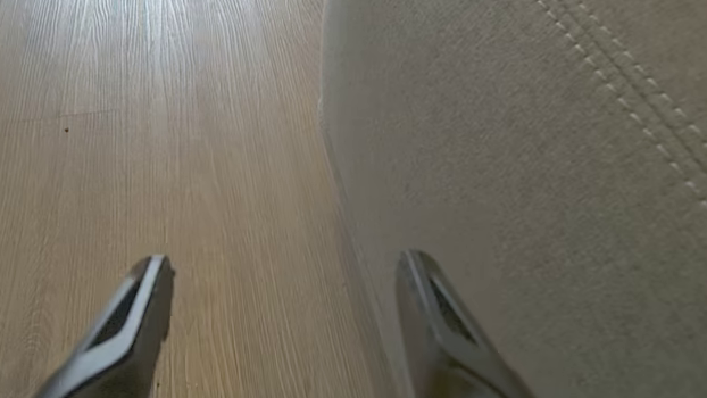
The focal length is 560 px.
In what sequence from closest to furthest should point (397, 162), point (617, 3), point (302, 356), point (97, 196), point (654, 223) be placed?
point (654, 223) < point (617, 3) < point (397, 162) < point (302, 356) < point (97, 196)

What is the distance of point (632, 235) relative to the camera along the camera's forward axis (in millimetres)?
170

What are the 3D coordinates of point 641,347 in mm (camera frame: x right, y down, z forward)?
(78, 40, 165)

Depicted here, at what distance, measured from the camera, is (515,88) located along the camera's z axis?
21.1 cm

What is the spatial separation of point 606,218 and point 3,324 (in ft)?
1.52

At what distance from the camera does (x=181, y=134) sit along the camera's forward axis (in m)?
0.59

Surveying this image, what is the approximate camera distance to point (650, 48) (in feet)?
0.59

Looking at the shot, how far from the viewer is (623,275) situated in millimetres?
172

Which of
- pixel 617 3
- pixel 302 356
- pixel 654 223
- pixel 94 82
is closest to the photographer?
pixel 654 223

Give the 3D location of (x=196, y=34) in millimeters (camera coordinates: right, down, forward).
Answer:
(-205, -214, 703)

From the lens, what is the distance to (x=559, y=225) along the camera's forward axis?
0.630 feet

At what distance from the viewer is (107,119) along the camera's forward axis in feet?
1.96

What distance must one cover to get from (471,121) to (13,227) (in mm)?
462

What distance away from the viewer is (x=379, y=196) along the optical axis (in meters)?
0.33

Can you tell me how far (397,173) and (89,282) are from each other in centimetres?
32.0

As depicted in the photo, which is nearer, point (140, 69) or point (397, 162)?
point (397, 162)

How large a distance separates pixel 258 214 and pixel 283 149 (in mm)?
88

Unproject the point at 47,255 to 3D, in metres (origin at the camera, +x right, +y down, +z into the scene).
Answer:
(-0.281, 0.053, 0.485)

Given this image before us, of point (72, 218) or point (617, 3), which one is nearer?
point (617, 3)

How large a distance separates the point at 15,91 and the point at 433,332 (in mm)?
687

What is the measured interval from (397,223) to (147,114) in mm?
409

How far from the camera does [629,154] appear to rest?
173 mm

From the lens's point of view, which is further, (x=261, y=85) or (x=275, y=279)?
(x=261, y=85)
